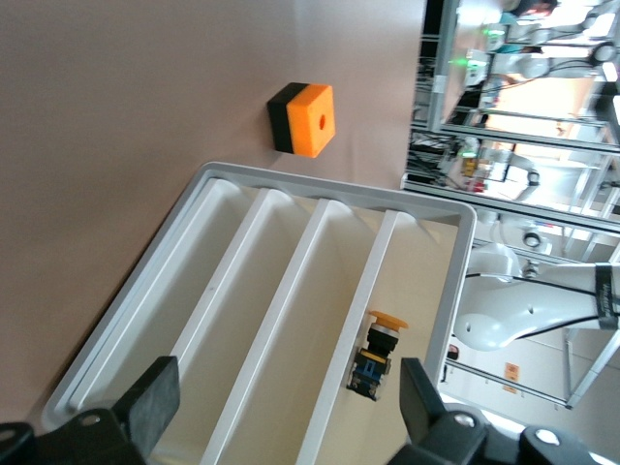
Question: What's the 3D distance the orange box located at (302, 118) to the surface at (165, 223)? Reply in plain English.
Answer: Straight-line distance, the orange box located at (302, 118) to the surface at (165, 223): 0.225 m.

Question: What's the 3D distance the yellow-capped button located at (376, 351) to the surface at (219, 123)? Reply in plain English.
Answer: Straight-line distance, the yellow-capped button located at (376, 351) to the surface at (219, 123): 0.299 m.

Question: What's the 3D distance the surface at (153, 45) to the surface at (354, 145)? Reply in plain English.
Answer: Straight-line distance, the surface at (153, 45) to the surface at (354, 145): 0.568 m.

